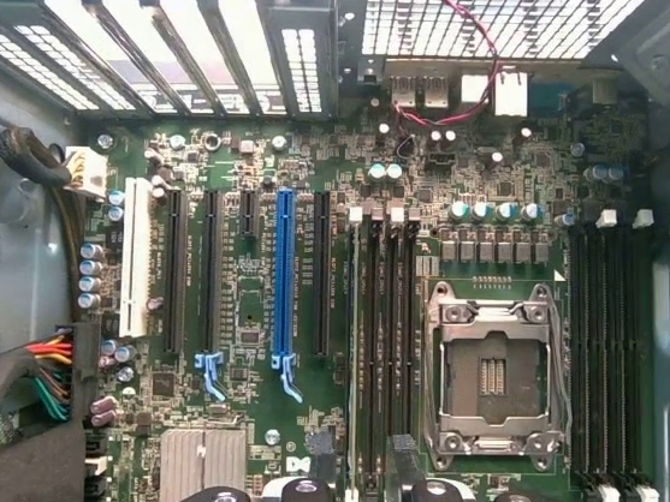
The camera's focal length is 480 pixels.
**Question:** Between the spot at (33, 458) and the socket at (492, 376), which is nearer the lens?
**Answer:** the spot at (33, 458)

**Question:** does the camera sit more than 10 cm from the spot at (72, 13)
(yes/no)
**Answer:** yes

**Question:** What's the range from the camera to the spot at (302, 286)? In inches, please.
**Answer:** 10.5 in

